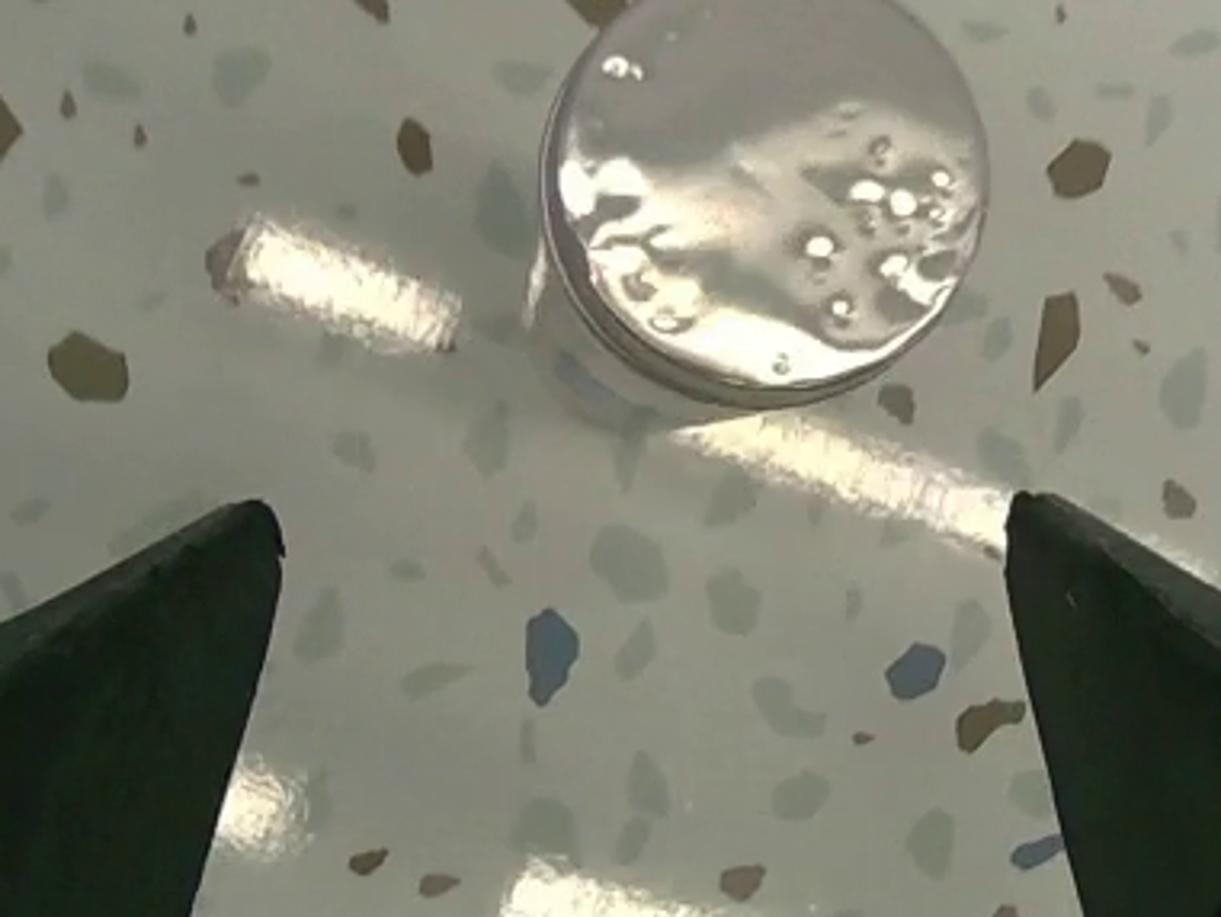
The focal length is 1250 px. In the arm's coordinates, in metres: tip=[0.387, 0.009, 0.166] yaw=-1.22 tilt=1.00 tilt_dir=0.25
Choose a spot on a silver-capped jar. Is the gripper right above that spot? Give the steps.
Silver-capped jar: at (767, 222)
Where the gripper would land: (576, 508)
Offset right in the picture: about 0.016 m
Offset up in the picture: about 0.037 m
Picture right, in the arm's axes = (cos(yaw), sin(yaw)) = (cos(-1.22), sin(-1.22)) = (0.344, -0.939)
Picture up, in the arm's axes = (-sin(yaw), cos(yaw)) = (0.939, 0.344)
Move = offset right * picture right + offset up * picture up = 0.016 * (0.344, -0.939) + 0.037 * (0.939, 0.344) = (0.040, -0.002) m
Goal = tip + move = (0.387, 0.009) + (0.040, -0.002) = (0.427, 0.007) m
Length of the move = sqrt(0.040^2 + (-0.002)^2) = 0.040 m
Lined up (within 0.02 m)? 0.040 >= 0.02, so no
